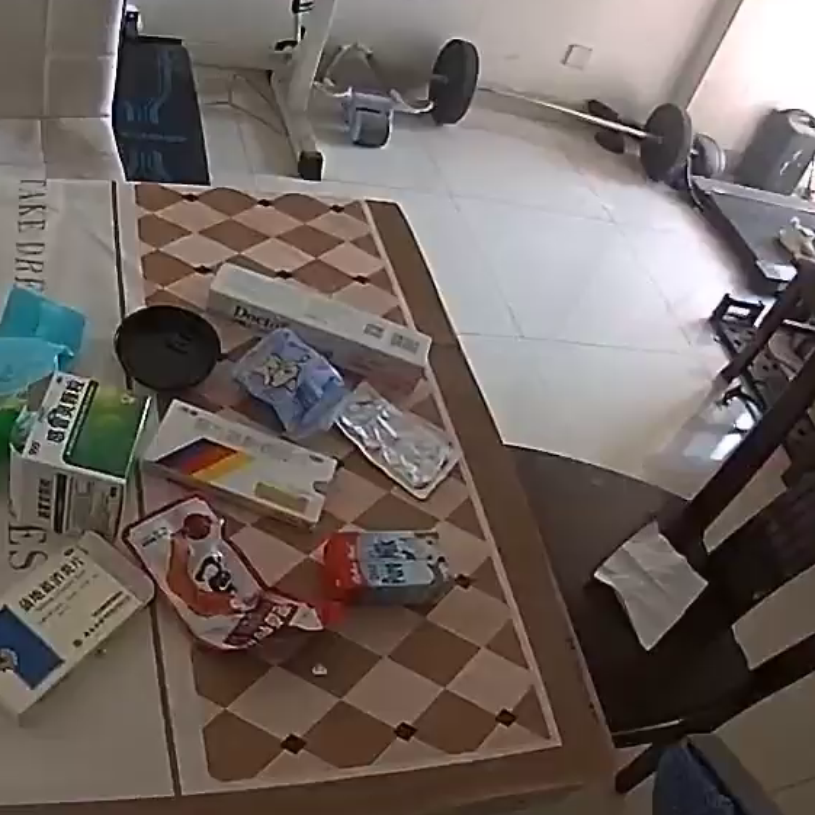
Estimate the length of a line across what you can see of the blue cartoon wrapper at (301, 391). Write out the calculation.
Real size ~ 8.7 cm
Endpoints: (256, 343), (330, 422)
Size in pixels = sqrt((330 - 256)**2 + (422 - 343)**2) = 108 px
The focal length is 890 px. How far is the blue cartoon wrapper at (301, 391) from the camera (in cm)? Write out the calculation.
Distance = focal length * real size / size in pixels = 890 * 8.7 / 108 = 71.7 cm
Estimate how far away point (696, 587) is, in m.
1.134
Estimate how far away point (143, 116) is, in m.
1.915
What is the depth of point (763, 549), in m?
1.106
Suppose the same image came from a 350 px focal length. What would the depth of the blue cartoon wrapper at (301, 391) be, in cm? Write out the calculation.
Distance = focal length * real size / size in pixels = 350 * 8.7 / 108 = 28.2 cm
